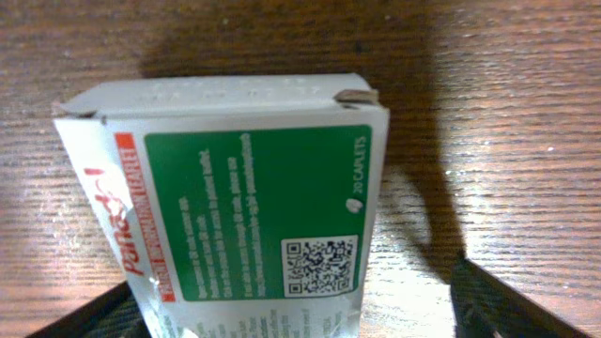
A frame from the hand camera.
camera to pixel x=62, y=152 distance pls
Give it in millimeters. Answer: about 78 millimetres
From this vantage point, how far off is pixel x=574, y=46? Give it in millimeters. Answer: about 65 millimetres
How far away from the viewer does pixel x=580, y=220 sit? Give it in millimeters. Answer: about 88 millimetres
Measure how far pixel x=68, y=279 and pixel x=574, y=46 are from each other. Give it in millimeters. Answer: about 155 millimetres
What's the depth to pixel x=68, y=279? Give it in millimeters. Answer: about 101 millimetres
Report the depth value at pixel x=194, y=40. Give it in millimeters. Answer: about 65 millimetres
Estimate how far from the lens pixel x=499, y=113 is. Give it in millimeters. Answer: about 73 millimetres
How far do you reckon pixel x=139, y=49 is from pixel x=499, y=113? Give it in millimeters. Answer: about 84 millimetres
